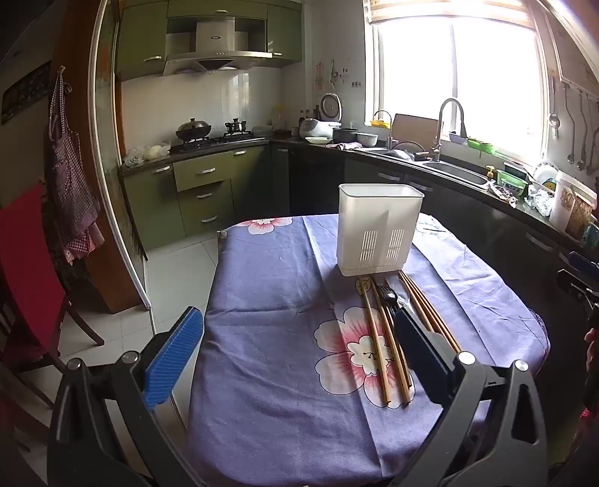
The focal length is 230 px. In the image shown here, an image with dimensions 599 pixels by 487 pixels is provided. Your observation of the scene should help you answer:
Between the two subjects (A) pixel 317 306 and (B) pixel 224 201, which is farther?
(B) pixel 224 201

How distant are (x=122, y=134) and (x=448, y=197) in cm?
244.2

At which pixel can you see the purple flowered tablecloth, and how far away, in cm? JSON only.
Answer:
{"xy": [277, 300], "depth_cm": 37.3}

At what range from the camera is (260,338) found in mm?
306

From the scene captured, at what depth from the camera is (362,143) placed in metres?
1.430

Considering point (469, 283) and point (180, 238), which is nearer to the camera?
point (469, 283)

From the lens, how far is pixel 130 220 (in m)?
1.422

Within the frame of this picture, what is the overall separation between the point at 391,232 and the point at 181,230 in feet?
5.923

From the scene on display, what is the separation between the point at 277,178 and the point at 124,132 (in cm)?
155.6

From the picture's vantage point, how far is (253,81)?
1.988 metres

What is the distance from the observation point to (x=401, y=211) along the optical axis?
0.353m

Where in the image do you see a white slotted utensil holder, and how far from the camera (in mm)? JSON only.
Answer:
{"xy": [378, 230], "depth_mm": 370}

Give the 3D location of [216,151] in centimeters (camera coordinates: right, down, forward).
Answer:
(-63.8, -73.8, 162.3)

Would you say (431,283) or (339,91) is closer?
(431,283)

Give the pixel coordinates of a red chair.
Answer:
(26,262)

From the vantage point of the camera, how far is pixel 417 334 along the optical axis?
83 millimetres

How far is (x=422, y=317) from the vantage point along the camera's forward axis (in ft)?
1.049

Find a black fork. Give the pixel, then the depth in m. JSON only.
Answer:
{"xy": [386, 296], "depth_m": 0.362}

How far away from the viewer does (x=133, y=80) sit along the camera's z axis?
50.35 inches

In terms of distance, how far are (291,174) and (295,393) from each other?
5.671 ft

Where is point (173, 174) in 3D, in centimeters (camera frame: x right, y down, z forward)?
(-94.1, -53.5, 151.1)
